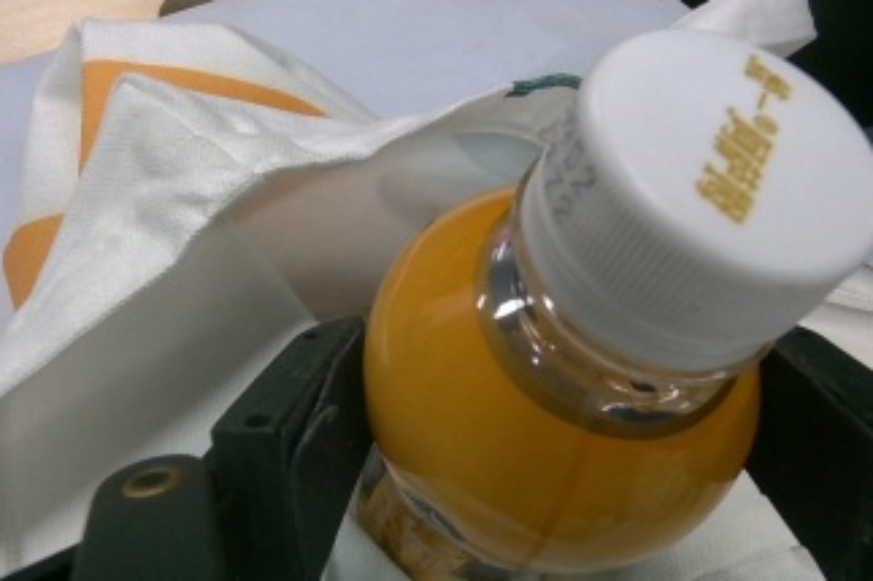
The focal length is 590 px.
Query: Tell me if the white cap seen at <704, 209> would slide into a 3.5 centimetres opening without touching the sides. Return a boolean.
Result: True
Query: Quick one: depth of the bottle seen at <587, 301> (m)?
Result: Approx. 0.044 metres
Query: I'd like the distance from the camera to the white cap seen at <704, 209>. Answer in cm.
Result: Approx. 3.7 centimetres
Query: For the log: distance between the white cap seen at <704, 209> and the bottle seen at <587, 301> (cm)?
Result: Approx. 1.1 centimetres
